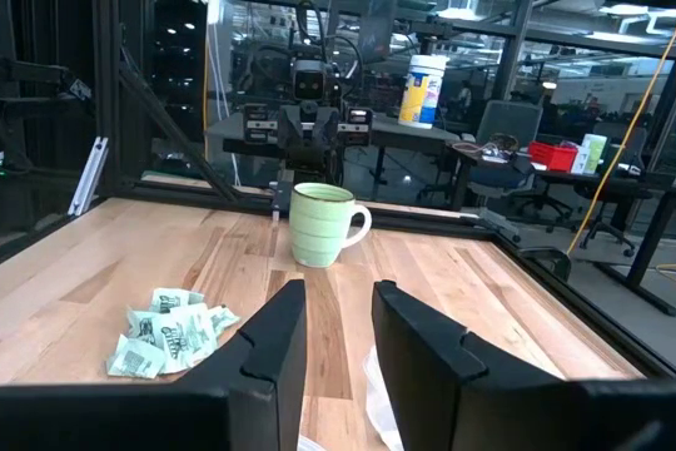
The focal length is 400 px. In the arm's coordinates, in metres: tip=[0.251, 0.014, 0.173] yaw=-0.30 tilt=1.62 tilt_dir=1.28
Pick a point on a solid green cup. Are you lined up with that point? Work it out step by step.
Solid green cup: at (326, 208)
Going straight down, the gripper lands: below the picture
Gap right in the picture ≈ 0.023 m
Gap up in the picture ≈ 0.417 m
Picture right, in the arm's axes = (cos(yaw), sin(yaw)) = (cos(-0.30), sin(-0.30)) = (0.955, -0.296)
Picture up, in the arm's axes = (-sin(yaw), cos(yaw)) = (0.296, 0.955)
Move = gap right × picture right + gap up × picture up = 0.023 × (0.955, -0.296) + 0.417 × (0.296, 0.955) = (0.145, 0.391) m
New position = tip + move = (0.251, 0.014) + (0.145, 0.391) = (0.396, 0.405) m
Distance to move = √(0.145² + 0.391²) = 0.417 m
Lined up (within 0.02 m)? 0.417 ≥ 0.02, so no
